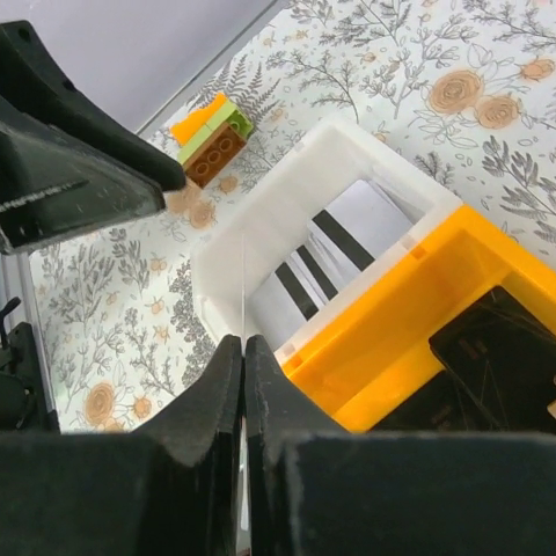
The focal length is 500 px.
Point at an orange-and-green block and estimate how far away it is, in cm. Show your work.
Pixel: (216, 130)
Edges: (186, 117), (230, 160)
Span in the image = √((230 − 186)² + (160 − 117)²) = 62 px
True span ≈ 6.3 cm
Distance = focal length × true span / span in the image = 500 × 6.3 / 62 = 50.8 cm
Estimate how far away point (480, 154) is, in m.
0.35
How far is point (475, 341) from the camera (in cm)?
29.0
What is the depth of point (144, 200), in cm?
22.6
